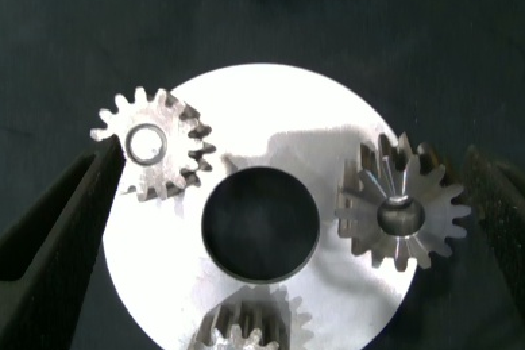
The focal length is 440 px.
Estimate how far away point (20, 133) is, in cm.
19.5
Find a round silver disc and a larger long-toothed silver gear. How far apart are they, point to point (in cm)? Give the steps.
Round silver disc: pixel (290, 122), depth ≈ 18.7 cm
Larger long-toothed silver gear: pixel (398, 211), depth ≈ 14.2 cm
Difference across the image ≈ 4.6 cm
Depth difference = 18.7 − 14.2 = 4.5 cm
Total distance = √(difference across the image² + depth difference²) = √(4.6² + 4.5²) = 6.4 cm
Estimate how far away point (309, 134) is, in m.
0.187
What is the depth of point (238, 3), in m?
0.193
